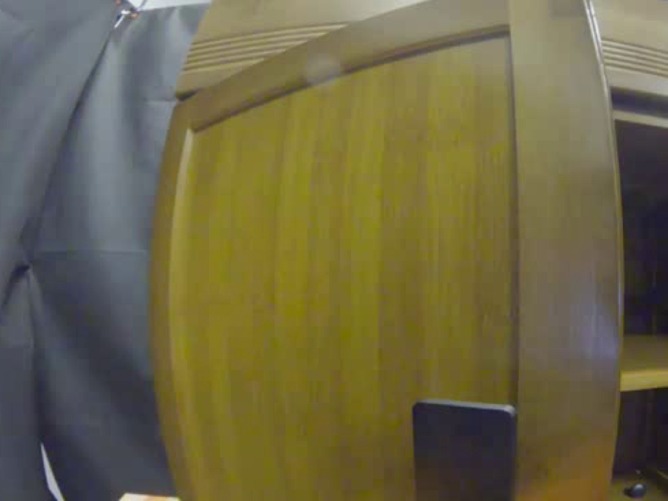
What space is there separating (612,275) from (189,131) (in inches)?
10.71

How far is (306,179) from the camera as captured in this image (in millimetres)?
206

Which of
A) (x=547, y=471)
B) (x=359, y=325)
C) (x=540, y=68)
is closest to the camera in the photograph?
(x=547, y=471)

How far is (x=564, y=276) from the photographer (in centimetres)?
12.2

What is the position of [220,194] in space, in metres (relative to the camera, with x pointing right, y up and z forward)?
(-0.068, 0.038, 0.251)

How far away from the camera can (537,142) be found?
0.442ft

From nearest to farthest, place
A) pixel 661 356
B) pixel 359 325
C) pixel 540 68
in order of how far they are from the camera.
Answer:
pixel 540 68, pixel 359 325, pixel 661 356

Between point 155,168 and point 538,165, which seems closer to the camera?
point 538,165

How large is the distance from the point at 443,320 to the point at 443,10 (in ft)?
0.51

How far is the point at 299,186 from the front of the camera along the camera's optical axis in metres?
0.21

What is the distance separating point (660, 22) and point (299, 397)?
0.47 metres

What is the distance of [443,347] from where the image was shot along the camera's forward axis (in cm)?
14.6

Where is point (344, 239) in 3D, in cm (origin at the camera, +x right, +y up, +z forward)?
(0.4, 0.5, 18.5)

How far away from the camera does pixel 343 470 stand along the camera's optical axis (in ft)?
0.55

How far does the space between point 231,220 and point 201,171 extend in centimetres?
5.7

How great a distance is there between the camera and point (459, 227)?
150 millimetres

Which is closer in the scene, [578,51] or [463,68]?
[578,51]

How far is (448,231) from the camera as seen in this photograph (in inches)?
6.03

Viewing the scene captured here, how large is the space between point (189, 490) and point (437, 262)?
0.824ft

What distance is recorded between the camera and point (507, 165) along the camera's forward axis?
0.14 m

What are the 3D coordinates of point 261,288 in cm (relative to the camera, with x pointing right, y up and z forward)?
(-3.6, -2.0, 21.4)

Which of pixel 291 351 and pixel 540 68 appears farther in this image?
pixel 291 351

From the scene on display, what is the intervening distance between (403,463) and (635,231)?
0.62 meters
